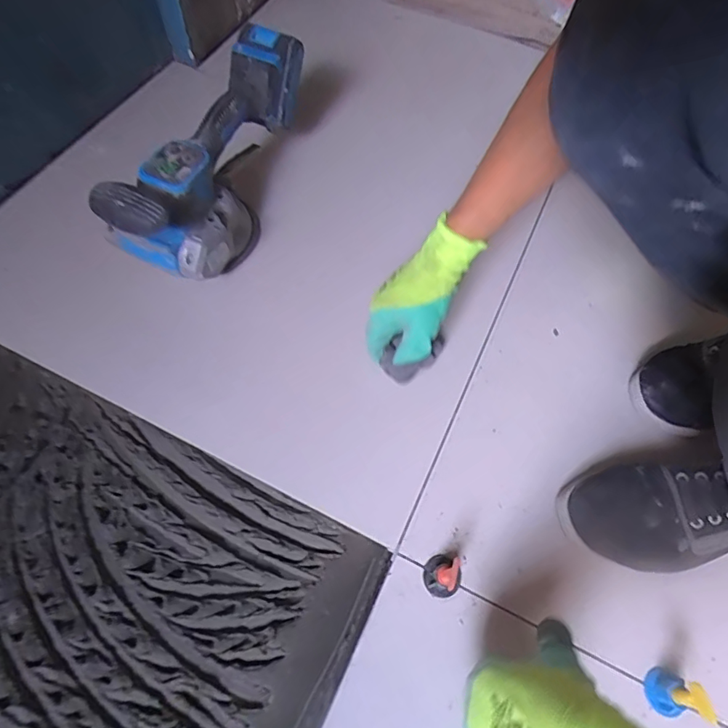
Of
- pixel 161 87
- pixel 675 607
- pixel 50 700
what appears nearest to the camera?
pixel 50 700

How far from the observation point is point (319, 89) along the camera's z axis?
722 mm

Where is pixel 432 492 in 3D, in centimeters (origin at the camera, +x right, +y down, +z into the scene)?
(6.7, 12.6, 46.4)

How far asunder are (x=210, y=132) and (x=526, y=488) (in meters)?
0.502

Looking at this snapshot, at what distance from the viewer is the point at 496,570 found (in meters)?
0.435

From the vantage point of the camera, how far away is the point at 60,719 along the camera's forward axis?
37.3cm

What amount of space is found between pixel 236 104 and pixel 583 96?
40.5cm

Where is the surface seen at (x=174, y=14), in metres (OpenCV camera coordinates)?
(-0.270, -0.499, 0.676)

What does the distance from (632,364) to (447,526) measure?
290 millimetres

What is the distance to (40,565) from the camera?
42.3 centimetres

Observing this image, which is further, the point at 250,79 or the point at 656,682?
the point at 250,79

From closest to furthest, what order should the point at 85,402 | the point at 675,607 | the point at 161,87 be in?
1. the point at 675,607
2. the point at 85,402
3. the point at 161,87

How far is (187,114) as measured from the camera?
0.734m

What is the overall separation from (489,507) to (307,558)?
7.15 inches

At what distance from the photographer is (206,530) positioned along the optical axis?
0.445 metres

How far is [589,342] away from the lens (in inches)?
21.93

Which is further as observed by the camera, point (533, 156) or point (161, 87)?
point (161, 87)

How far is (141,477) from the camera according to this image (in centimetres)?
46.3

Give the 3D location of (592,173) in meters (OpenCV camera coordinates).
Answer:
(0.127, -0.106, 0.262)

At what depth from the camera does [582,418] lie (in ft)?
1.688

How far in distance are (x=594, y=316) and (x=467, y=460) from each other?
0.813ft

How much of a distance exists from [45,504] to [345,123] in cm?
61.5

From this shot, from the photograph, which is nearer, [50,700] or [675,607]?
[50,700]
